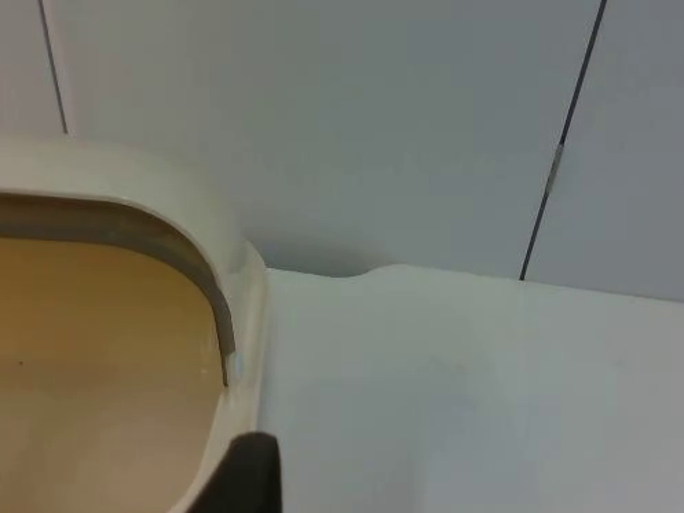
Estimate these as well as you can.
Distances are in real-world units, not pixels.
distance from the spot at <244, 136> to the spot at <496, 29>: 0.215 m
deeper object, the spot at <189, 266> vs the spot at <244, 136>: the spot at <244, 136>
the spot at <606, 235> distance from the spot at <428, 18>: 0.242 m
